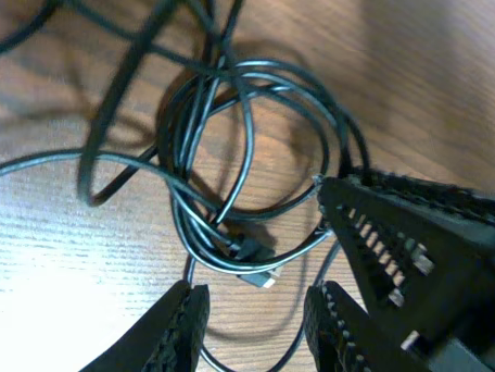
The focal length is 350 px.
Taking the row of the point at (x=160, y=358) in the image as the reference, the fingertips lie above it.
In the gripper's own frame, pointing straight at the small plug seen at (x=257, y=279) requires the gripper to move down.
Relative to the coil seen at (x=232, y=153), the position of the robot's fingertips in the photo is lower.
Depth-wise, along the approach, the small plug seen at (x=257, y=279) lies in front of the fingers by 98 millimeters.
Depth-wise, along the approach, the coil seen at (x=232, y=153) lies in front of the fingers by 117 millimeters.
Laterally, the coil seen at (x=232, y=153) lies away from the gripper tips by 14 millimeters left.
